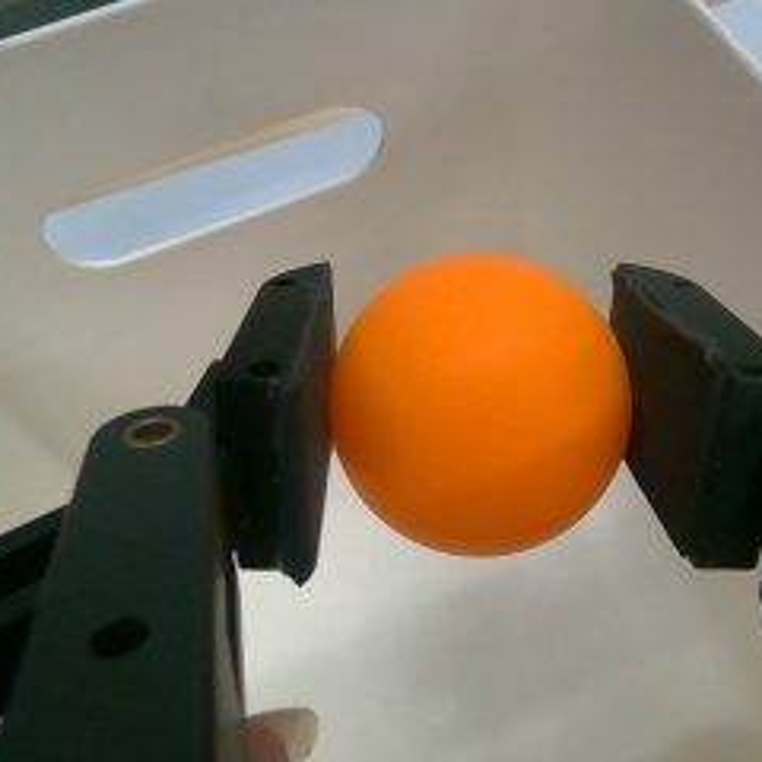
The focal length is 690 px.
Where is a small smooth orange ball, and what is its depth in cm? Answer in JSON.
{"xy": [477, 376], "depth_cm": 9.6}
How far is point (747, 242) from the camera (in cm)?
12.4
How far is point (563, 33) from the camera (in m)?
0.140
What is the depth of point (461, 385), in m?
0.096
